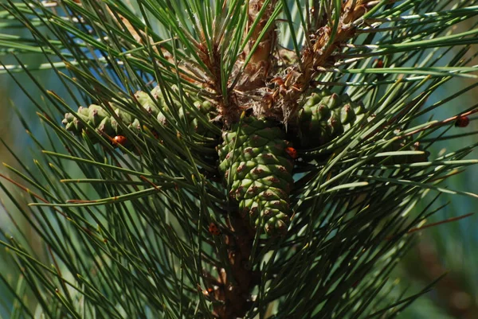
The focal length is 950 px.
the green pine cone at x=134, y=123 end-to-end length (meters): 0.075
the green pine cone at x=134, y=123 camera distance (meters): 0.475
